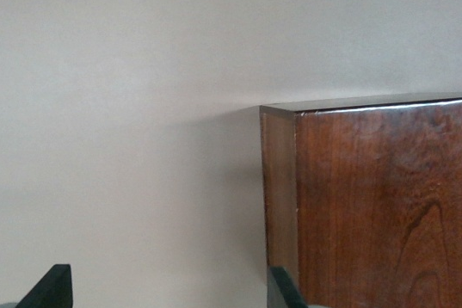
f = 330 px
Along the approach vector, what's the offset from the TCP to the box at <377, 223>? Around 22.0 cm to go.
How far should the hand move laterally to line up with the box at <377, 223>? Should be 22.8 cm right.
